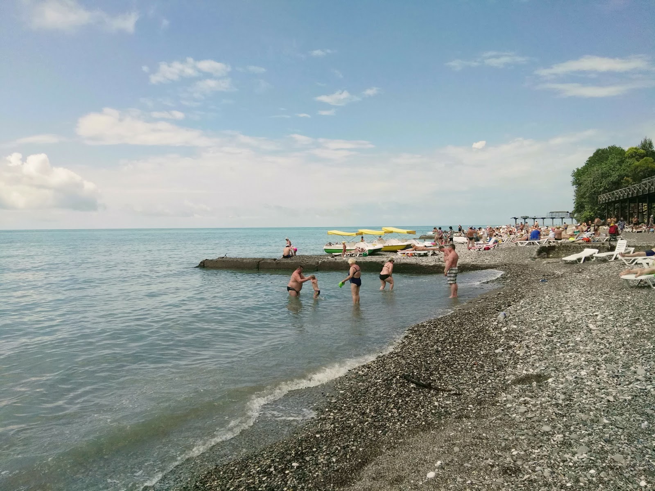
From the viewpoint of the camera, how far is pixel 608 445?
168 inches

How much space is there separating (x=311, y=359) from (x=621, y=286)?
1079 centimetres

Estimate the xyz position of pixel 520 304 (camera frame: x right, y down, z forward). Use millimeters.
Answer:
(6169, 1894, 12617)

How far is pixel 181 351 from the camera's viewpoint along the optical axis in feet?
35.5

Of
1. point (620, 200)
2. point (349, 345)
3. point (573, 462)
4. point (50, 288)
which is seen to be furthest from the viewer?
point (620, 200)

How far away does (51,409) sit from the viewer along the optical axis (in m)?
7.31

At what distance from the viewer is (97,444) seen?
236 inches

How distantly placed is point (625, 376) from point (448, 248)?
1044cm

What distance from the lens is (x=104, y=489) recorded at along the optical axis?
4934 mm

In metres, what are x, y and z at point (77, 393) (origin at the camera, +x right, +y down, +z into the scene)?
(-5.11, 3.04, 8.06)

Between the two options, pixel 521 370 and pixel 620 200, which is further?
pixel 620 200

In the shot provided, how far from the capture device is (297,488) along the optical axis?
4.35m

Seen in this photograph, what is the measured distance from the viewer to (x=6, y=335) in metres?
13.4

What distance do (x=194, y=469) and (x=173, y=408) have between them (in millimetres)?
2207

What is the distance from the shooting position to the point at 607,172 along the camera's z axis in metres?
63.1

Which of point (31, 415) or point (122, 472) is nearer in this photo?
point (122, 472)

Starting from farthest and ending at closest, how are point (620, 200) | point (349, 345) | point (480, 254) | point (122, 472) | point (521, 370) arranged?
point (620, 200) > point (480, 254) > point (349, 345) > point (521, 370) > point (122, 472)

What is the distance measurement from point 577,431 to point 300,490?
3.29m

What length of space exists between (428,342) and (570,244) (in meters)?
21.8

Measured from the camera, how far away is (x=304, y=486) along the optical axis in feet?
14.4

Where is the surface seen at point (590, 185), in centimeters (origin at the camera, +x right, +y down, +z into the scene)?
(4323, -992, 6475)

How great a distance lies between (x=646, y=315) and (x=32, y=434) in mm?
12472

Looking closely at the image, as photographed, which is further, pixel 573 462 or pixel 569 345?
pixel 569 345
